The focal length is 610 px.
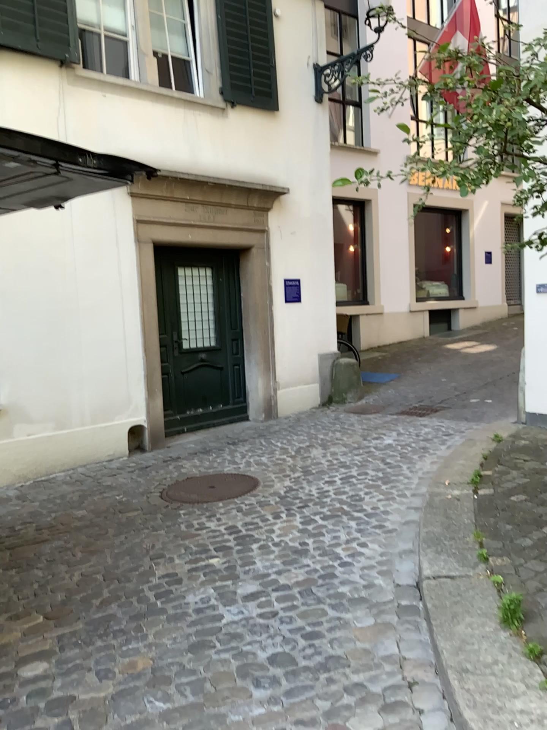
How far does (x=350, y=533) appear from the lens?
344cm

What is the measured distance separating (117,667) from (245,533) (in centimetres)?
132

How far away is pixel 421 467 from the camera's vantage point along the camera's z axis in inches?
177

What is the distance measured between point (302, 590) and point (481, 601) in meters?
0.80

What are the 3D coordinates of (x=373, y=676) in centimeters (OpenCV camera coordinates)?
(35, 111, 216)

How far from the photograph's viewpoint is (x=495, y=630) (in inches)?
87.4

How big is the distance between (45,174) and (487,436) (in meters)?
3.83

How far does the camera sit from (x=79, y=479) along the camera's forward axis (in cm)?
495

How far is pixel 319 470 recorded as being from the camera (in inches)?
184

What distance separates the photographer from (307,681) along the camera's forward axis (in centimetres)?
214

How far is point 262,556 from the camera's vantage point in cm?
320

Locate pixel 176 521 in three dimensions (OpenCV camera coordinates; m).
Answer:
(-0.61, 0.99, 3.78)

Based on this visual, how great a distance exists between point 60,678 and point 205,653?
0.54 meters

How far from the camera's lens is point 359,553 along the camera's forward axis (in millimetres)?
3180

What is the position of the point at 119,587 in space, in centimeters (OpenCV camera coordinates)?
(-75, 109, 294)

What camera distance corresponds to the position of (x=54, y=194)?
3002 millimetres

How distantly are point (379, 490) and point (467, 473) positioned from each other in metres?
0.59
